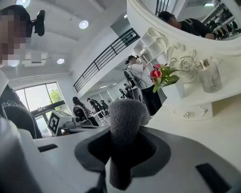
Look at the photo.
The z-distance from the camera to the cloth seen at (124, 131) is 7.2 centimetres.
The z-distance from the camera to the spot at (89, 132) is 7.5 centimetres.
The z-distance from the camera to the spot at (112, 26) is 300.7 centimetres.
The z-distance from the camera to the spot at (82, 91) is 505.7 centimetres.
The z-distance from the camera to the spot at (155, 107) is 157.5 centimetres.
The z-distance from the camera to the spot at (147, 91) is 153.0 centimetres.
